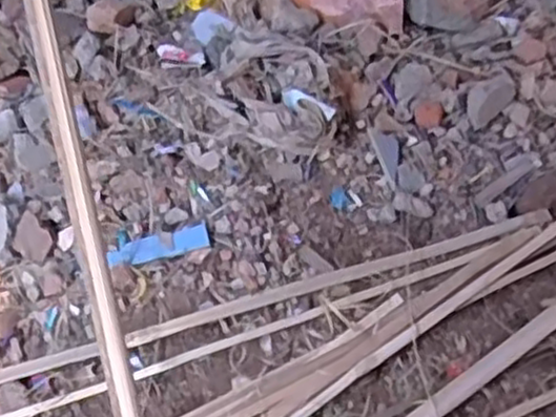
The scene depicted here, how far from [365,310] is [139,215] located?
0.379 m

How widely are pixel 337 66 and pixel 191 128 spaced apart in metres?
0.253

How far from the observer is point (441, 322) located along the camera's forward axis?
3.297ft

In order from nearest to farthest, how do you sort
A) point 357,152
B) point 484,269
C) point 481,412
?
point 481,412, point 484,269, point 357,152

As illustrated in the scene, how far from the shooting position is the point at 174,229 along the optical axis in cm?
114.3

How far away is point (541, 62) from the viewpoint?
122.9cm

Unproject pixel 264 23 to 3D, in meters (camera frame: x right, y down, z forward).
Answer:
(-0.023, -0.312, 1.294)

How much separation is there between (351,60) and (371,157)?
194mm

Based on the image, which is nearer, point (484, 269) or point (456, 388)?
point (456, 388)

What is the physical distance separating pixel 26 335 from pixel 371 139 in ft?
1.928

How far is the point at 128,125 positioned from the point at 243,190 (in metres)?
0.220

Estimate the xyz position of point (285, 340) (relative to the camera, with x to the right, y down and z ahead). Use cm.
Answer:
(1.0, 18.2, 103.2)

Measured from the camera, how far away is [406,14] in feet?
4.278

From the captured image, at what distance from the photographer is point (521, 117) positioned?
46.96 inches

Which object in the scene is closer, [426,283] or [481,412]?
[481,412]

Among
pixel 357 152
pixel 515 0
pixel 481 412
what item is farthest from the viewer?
pixel 515 0

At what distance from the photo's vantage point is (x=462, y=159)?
1172 millimetres

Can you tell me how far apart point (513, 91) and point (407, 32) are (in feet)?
0.713

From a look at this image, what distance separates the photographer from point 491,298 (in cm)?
101.5

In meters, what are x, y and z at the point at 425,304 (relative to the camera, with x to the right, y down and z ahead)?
(0.195, 0.127, 0.998)

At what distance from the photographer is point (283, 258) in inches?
43.54

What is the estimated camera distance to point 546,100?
1.200 m

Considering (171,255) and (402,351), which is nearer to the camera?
(402,351)
